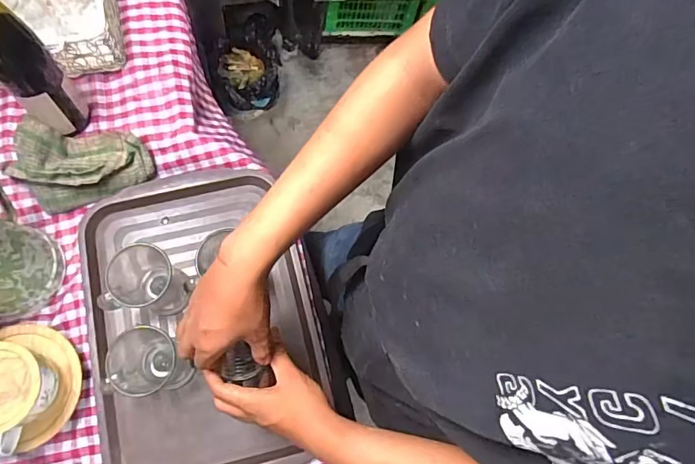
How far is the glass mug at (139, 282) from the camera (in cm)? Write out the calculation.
Opposite edges: (103, 280), (190, 280)
Physical size ≈ 11.6 cm
Apparent size = 190 - 103 = 87 px
Focal length ≈ 470 px
Distance from the camera = focal length × physical size / apparent size = 470 × 11.6 / 87 = 62.7 cm
